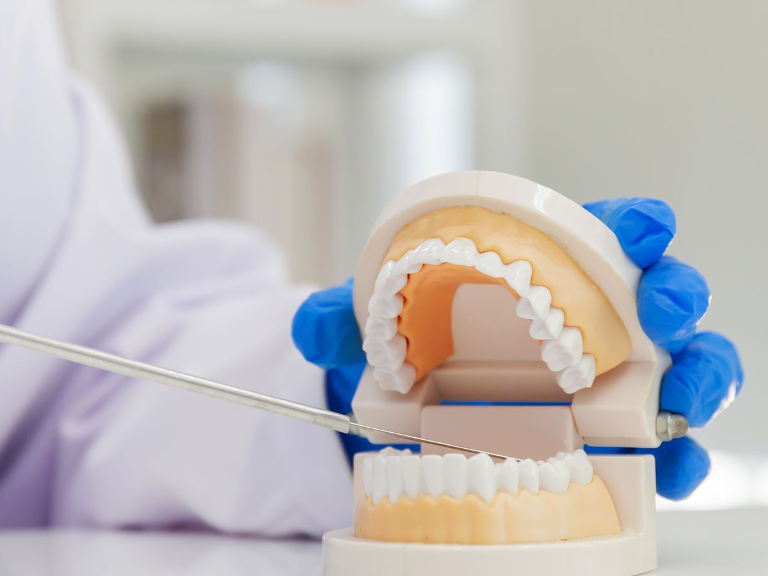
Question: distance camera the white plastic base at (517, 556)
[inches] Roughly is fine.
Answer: 14 inches

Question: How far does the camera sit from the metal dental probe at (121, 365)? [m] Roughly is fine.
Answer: 0.37 meters

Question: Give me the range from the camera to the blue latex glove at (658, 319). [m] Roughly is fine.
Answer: 0.36 meters

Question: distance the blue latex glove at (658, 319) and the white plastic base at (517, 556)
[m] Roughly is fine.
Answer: 0.06 meters

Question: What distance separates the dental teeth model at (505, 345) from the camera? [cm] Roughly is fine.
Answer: 40 centimeters

